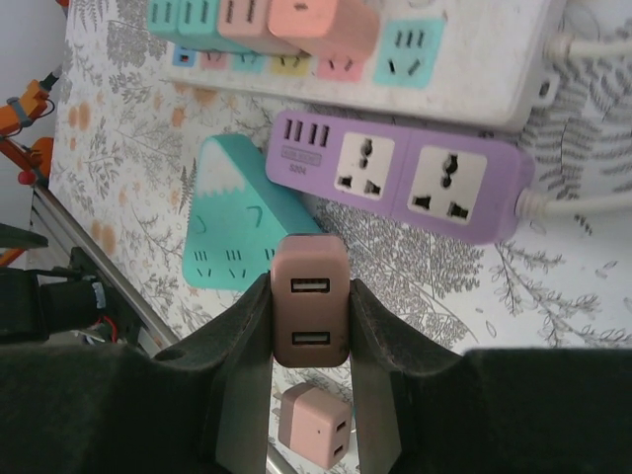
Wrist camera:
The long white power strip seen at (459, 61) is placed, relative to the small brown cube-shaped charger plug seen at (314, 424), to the right in this shot.
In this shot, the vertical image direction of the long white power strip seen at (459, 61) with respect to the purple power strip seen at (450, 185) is up.
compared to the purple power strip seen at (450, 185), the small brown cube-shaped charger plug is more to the left in this shot.
